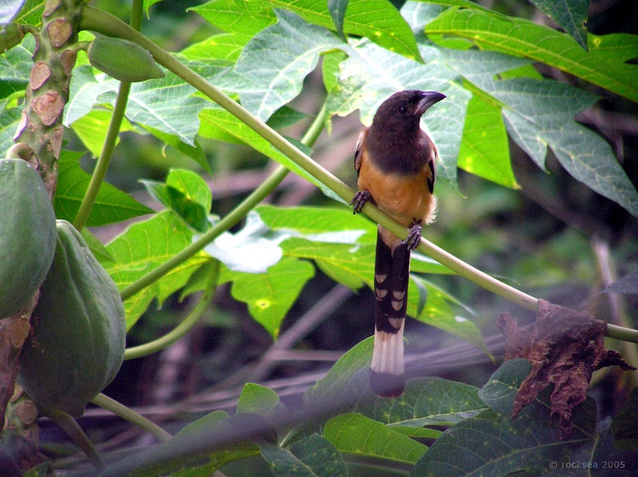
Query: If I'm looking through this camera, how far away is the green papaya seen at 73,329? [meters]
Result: 0.950 m.
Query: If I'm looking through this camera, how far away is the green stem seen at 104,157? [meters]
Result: 1.090 m.
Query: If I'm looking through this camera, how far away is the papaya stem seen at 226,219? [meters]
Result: 1.217 m.
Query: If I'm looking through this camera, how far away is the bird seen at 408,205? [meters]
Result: 1.457 m.
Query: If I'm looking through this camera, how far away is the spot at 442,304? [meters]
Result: 1.369 m.
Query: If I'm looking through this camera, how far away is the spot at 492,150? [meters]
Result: 1.367 m.
